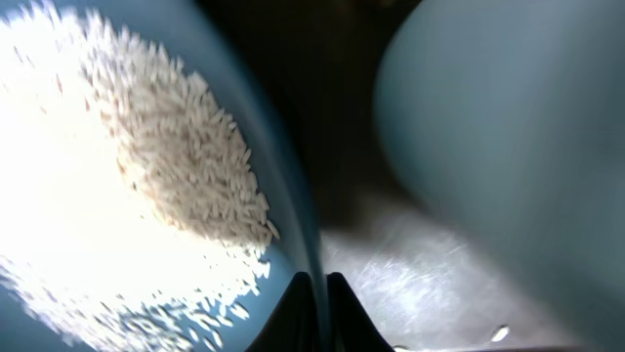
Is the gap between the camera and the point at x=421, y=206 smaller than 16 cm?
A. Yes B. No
A. Yes
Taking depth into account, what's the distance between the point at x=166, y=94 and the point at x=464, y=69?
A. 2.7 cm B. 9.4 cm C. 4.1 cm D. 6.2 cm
B. 9.4 cm
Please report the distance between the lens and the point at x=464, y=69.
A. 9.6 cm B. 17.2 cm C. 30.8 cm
A. 9.6 cm
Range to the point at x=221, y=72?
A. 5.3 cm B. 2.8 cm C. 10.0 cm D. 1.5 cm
C. 10.0 cm
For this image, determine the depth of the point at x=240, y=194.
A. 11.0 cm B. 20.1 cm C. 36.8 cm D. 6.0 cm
A. 11.0 cm
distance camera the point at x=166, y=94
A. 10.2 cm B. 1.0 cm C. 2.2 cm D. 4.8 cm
A. 10.2 cm
